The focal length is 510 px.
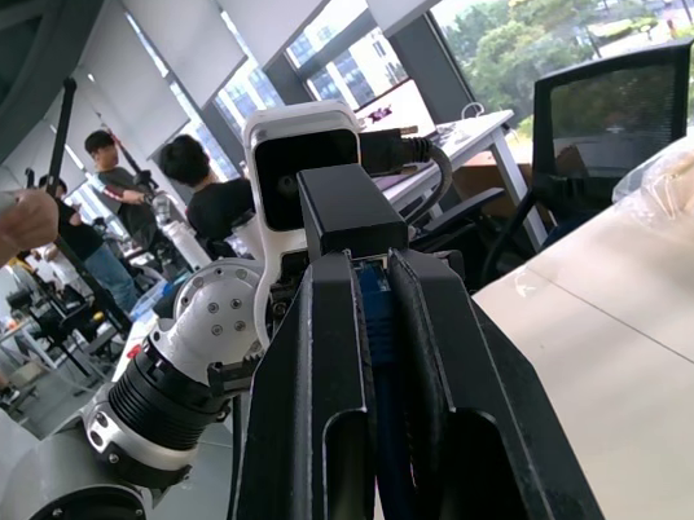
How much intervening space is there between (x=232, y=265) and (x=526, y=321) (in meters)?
0.414

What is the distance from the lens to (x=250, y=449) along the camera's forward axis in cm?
6.1

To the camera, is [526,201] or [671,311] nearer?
[671,311]

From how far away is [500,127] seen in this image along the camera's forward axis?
1.475 m

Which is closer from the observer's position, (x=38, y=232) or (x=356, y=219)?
(x=356, y=219)

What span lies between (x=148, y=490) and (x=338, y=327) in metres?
0.245

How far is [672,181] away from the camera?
1.720ft

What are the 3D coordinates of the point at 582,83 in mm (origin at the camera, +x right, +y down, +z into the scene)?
(529, -399, 1157)

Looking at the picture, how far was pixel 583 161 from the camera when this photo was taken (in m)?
1.196

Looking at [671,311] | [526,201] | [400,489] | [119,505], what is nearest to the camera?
[400,489]

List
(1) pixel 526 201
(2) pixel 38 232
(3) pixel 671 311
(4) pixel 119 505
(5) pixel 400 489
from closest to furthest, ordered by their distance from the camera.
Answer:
1. (5) pixel 400 489
2. (4) pixel 119 505
3. (3) pixel 671 311
4. (2) pixel 38 232
5. (1) pixel 526 201

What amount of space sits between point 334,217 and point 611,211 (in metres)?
0.653

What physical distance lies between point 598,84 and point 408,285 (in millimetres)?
1228

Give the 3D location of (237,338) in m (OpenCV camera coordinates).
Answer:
(-0.055, 0.039, 0.253)

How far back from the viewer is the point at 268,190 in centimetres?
18.6

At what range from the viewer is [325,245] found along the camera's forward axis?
0.343 feet

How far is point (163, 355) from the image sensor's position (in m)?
0.259

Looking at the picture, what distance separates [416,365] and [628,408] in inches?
16.06

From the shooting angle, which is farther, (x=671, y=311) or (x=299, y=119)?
(x=671, y=311)

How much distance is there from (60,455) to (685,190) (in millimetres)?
575

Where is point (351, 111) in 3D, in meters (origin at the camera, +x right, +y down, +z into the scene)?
(0.002, -0.055, 0.187)

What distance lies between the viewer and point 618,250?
0.584 meters

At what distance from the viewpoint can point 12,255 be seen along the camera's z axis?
2.343ft
